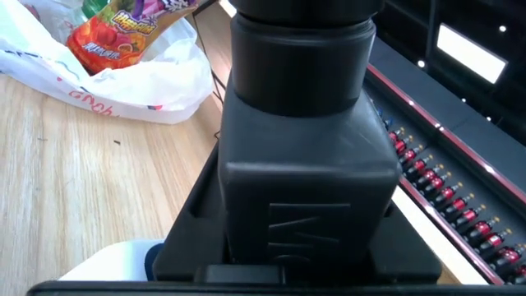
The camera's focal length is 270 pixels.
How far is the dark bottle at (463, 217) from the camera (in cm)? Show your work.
True size ~ 23.6 cm
Edge pixels: (451, 225), (485, 206)
Size in pixels = sqrt((485 - 451)**2 + (225 - 206)**2) = 39 px
Distance = focal length * true size / size in pixels = 270 * 23.6 / 39 = 163.4 cm
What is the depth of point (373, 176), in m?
0.053
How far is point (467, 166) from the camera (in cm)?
183.6
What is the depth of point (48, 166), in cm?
17.5
